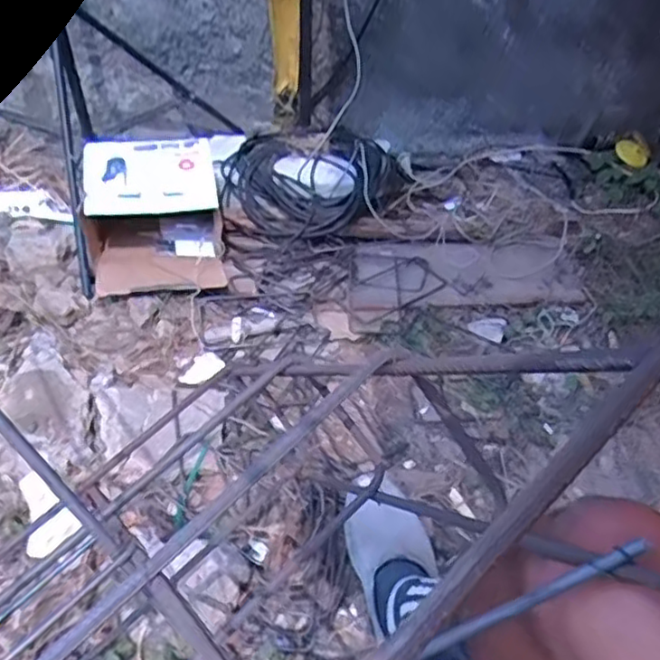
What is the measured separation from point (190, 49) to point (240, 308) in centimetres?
58.2

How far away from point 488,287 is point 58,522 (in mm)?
778

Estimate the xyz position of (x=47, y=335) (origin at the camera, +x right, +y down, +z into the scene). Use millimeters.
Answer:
(-435, 9, 1043)

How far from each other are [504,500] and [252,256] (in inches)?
23.36

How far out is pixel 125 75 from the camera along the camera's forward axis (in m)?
1.374

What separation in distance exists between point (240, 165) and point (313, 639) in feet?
2.848

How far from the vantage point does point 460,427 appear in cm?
98.8

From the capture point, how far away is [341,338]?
1117 mm

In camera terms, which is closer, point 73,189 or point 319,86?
point 73,189

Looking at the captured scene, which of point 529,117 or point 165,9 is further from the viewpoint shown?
point 529,117

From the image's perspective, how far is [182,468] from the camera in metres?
0.888

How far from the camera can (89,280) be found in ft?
3.745

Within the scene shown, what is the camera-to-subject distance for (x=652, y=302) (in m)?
1.140

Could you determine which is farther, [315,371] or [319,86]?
[319,86]

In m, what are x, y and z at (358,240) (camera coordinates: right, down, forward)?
(0.053, -0.169, 1.269)

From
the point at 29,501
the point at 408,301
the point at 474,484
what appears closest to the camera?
the point at 29,501

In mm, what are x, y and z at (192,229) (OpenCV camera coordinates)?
(-241, -176, 1181)

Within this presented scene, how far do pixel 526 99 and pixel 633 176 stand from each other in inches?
10.84

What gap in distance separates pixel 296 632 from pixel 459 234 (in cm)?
76.1

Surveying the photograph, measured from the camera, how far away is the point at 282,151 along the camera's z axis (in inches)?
54.62

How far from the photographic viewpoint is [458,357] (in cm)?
109.1

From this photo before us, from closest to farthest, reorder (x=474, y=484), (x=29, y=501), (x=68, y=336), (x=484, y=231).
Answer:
1. (x=29, y=501)
2. (x=474, y=484)
3. (x=68, y=336)
4. (x=484, y=231)

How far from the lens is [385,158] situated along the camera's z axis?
4.420 feet
